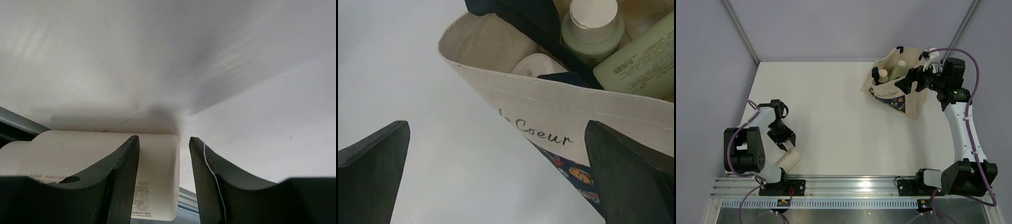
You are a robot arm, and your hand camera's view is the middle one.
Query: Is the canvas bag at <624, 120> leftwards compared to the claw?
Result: no
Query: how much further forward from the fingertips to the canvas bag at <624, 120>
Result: 3.3 centimetres
